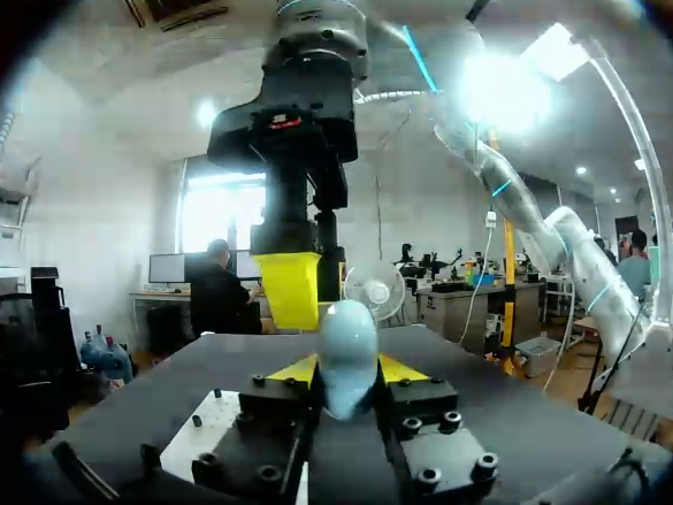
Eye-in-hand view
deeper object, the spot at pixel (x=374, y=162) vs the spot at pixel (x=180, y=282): The spot at pixel (x=374, y=162)
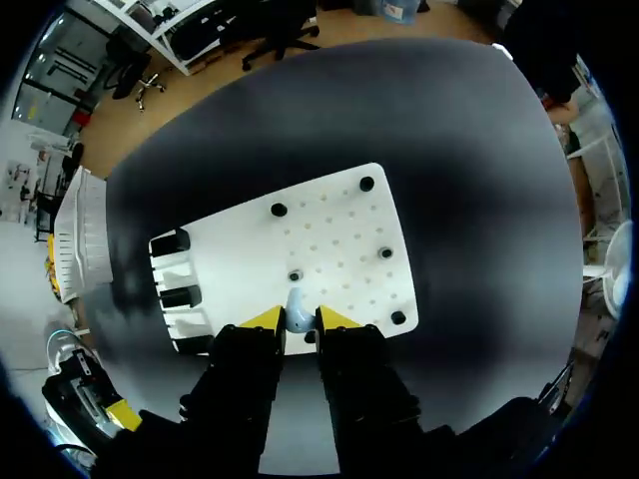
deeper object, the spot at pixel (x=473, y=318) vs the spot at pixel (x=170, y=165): The spot at pixel (x=170, y=165)
